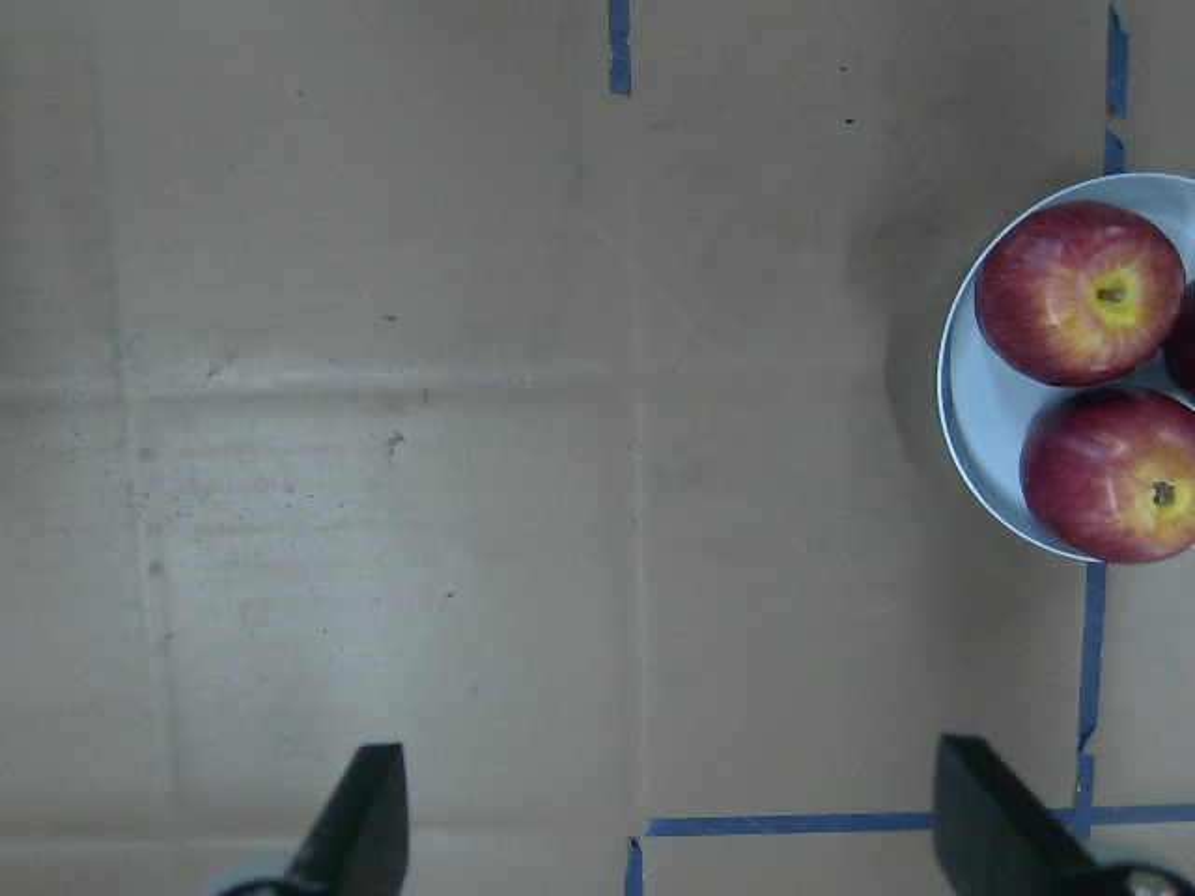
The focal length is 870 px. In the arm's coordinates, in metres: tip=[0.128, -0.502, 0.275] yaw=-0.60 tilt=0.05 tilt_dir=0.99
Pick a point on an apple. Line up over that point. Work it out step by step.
Apple: at (1080, 284)
Spot straight below the gripper: (628, 531)
Offset right in the picture ~ 0.182 m
Offset up in the picture ~ 0.108 m
Picture right, in the arm's axes = (cos(yaw), sin(yaw)) = (cos(-0.60), sin(-0.60)) = (0.825, -0.565)
Picture up, in the arm's axes = (-sin(yaw), cos(yaw)) = (0.565, 0.825)
Move = offset right * picture right + offset up * picture up = 0.182 * (0.825, -0.565) + 0.108 * (0.565, 0.825) = (0.211, -0.014) m
Target = tip + move = (0.128, -0.502) + (0.211, -0.014) = (0.339, -0.516) m
Length of the move = sqrt(0.211**2 + (-0.014)**2) = 0.211 m
Lined up before moving (within 0.02 m)? 0.211 >= 0.02, so no
